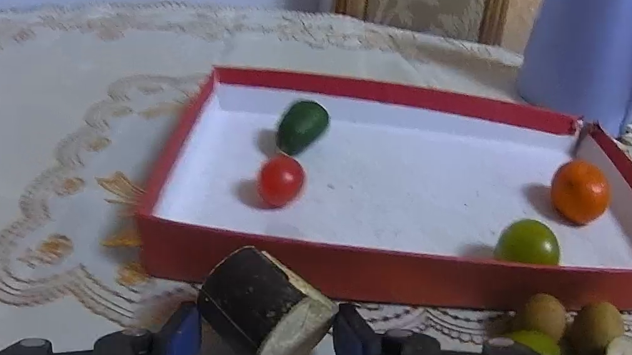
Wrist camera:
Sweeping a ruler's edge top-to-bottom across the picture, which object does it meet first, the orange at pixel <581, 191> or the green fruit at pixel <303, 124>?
the green fruit
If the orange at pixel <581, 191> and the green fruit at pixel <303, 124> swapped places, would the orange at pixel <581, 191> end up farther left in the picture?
yes
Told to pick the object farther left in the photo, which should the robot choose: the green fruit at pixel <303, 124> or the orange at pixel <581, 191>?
the green fruit
